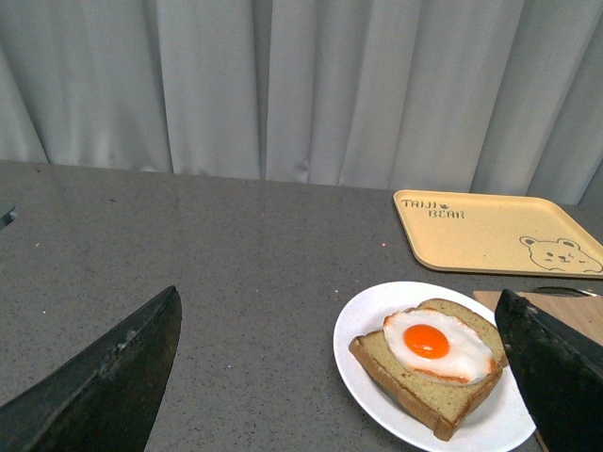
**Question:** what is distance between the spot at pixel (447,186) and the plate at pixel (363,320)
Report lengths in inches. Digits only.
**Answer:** 16.6

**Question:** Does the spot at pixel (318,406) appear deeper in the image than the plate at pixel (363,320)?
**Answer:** no

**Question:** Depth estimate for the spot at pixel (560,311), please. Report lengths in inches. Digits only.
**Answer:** 18.3

